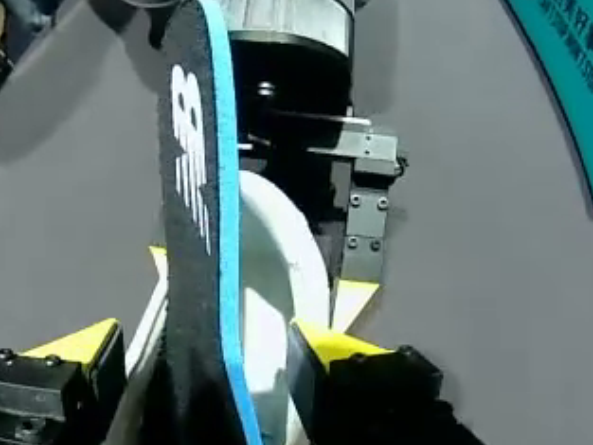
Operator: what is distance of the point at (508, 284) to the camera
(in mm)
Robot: 242 mm or so.
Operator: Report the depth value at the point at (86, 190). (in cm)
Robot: Estimated at 29.2 cm.
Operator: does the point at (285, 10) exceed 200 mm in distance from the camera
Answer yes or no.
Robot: no
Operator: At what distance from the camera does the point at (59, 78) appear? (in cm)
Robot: Close to 36.8 cm.
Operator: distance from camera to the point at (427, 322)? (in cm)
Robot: Estimated at 23.5 cm.
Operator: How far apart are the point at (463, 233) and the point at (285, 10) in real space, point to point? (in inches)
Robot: Approximately 7.7 in.
